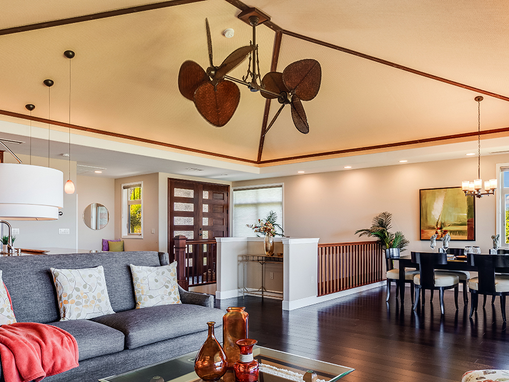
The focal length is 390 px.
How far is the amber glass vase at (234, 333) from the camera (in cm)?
229.7
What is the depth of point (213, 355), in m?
2.11
